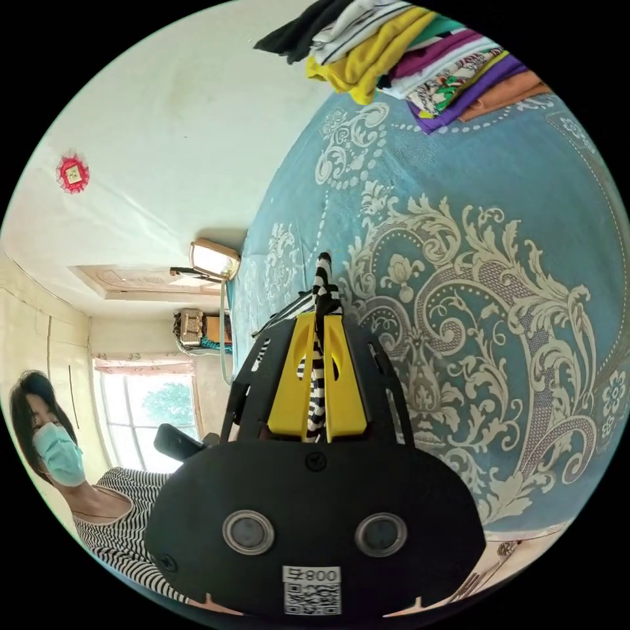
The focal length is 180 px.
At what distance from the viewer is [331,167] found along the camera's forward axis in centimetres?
29.0

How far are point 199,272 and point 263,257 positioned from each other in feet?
3.275

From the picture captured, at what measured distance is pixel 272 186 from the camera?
0.571 meters

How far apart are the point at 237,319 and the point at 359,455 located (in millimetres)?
1112

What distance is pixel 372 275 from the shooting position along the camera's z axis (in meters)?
0.217

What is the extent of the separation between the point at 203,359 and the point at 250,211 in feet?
9.103

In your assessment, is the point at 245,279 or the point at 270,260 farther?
the point at 245,279

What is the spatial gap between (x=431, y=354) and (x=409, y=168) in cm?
21.1

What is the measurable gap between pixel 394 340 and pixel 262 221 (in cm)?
69.3

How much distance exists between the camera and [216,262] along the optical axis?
1.063m

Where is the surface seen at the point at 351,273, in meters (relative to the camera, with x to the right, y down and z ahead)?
(0.051, -0.063, 0.249)

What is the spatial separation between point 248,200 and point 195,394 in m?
3.124

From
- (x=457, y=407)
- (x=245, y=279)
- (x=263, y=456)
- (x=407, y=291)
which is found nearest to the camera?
(x=263, y=456)

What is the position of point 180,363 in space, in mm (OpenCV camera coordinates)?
(-2203, 720, 2477)

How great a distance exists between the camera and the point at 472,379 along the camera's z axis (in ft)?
0.378

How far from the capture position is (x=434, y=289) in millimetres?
151

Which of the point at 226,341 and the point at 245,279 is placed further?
the point at 226,341

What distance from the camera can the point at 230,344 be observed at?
248.4 centimetres

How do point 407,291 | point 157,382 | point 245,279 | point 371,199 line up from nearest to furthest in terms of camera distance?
1. point 407,291
2. point 371,199
3. point 245,279
4. point 157,382

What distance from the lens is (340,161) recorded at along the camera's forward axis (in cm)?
26.6

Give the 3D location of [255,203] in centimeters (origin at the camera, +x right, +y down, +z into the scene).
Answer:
(-27.7, -53.6, 73.4)

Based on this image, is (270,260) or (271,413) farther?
(270,260)

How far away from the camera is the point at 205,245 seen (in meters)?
0.897
